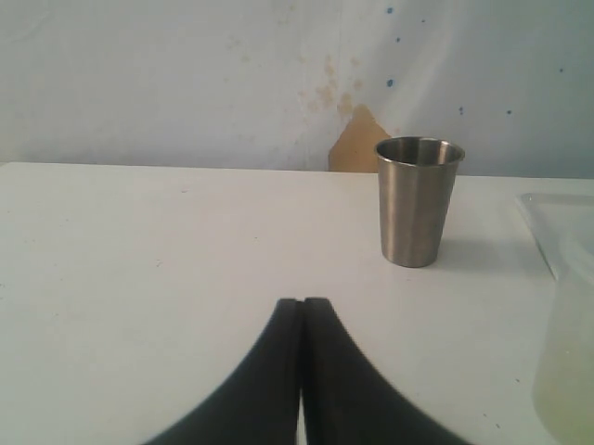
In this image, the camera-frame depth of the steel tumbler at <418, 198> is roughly 43.8 cm.
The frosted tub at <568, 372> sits 27.9 cm from the camera.
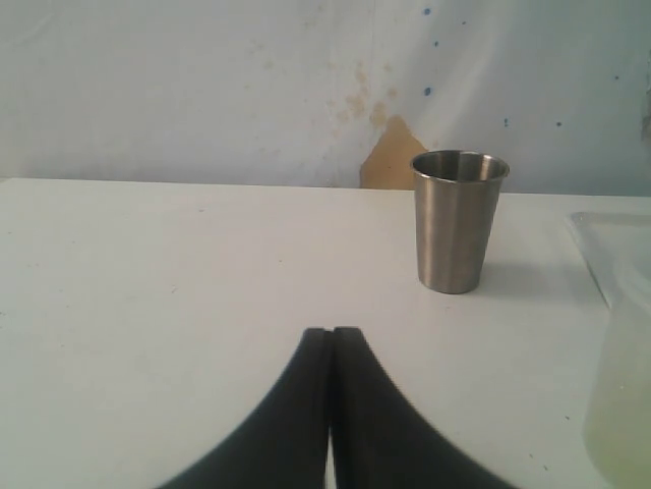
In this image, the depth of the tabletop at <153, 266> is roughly 52.5 cm.
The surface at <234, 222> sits 61.9 cm from the camera.
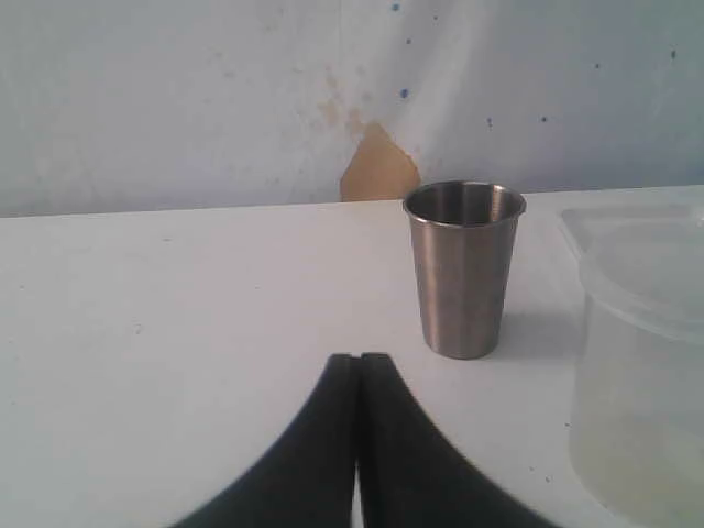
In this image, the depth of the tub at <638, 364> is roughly 23.0 cm.
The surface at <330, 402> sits 9.2 cm from the camera.
